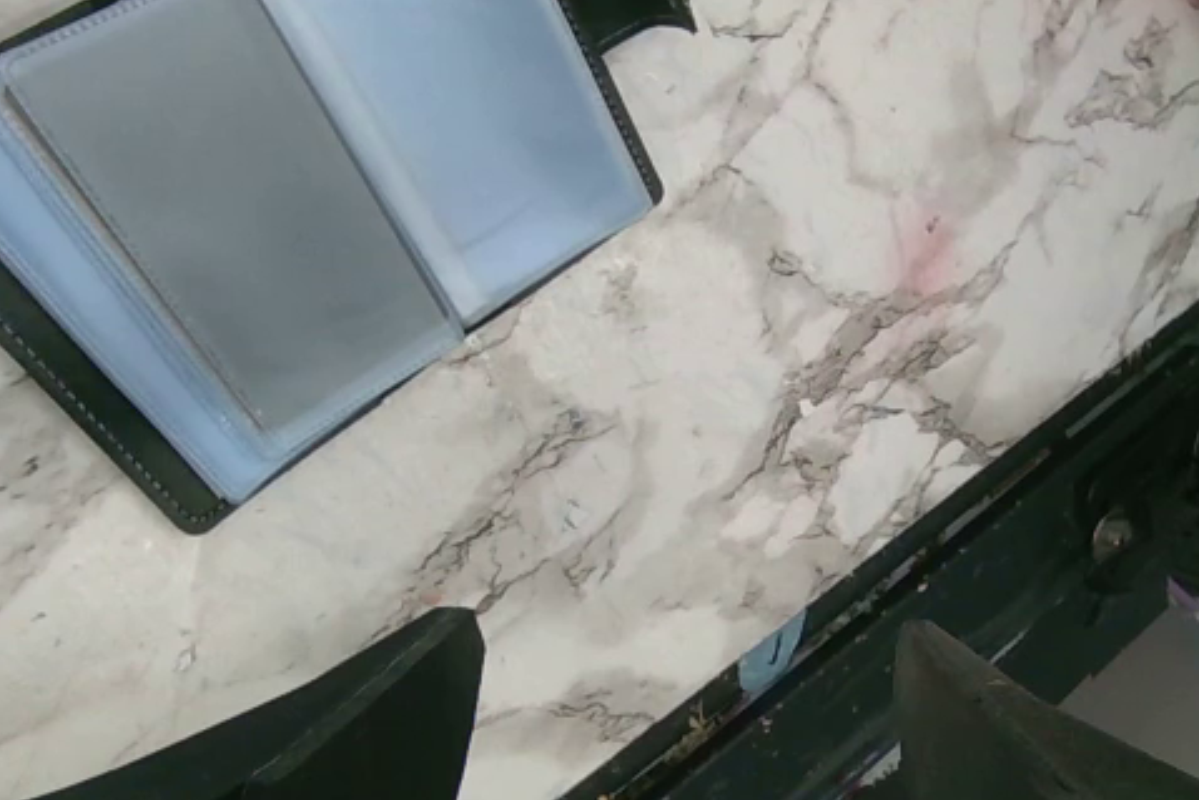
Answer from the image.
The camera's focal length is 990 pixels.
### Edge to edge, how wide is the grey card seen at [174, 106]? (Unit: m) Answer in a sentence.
A gripper closing on the grey card seen at [174, 106] needs an opening of about 0.052 m.

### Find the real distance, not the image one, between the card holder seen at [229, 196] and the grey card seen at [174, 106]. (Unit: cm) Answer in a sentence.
The actual distance between the card holder seen at [229, 196] and the grey card seen at [174, 106] is close to 2.0 cm.

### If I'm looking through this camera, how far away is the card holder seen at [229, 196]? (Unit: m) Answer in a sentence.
From where the picture was taken, the card holder seen at [229, 196] is about 0.216 m away.

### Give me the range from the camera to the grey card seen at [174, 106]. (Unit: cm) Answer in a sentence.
Seen from the camera, the grey card seen at [174, 106] lies at a depth of 20.5 cm.

